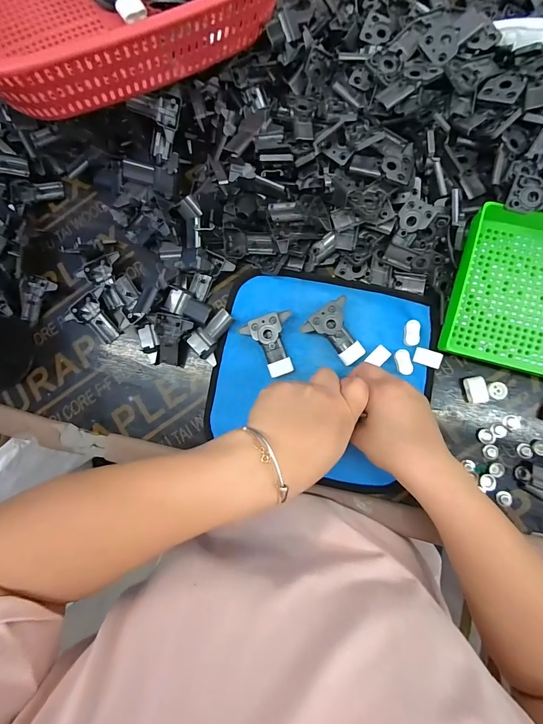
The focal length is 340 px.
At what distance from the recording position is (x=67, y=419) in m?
0.408

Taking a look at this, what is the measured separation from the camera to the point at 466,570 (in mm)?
286

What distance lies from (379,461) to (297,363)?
0.128m

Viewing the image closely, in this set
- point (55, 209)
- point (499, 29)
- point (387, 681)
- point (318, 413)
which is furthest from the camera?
point (55, 209)

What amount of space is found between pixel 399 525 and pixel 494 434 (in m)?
0.132

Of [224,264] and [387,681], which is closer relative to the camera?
[387,681]

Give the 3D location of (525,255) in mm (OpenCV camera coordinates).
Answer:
(253, -108, 337)

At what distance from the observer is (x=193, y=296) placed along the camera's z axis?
393 mm

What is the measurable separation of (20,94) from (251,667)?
440 millimetres

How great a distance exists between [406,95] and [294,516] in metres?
0.412

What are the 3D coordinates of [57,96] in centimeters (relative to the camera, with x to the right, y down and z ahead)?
(-18.7, -23.2, 28.5)

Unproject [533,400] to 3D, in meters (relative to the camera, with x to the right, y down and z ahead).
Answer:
(0.262, 0.037, 0.349)

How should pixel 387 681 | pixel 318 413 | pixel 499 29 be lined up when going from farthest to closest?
pixel 499 29, pixel 318 413, pixel 387 681

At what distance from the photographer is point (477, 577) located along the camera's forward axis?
0.281m

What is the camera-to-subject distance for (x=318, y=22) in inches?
13.83

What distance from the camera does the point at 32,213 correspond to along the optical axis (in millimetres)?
427

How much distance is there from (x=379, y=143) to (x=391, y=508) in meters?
0.372

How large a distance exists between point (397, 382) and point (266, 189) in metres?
0.236

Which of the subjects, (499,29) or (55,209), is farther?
(55,209)

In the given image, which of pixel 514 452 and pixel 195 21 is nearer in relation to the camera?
pixel 195 21

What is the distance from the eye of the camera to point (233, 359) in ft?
1.251

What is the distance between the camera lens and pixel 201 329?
1.266 feet

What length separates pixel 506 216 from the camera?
12.44 inches
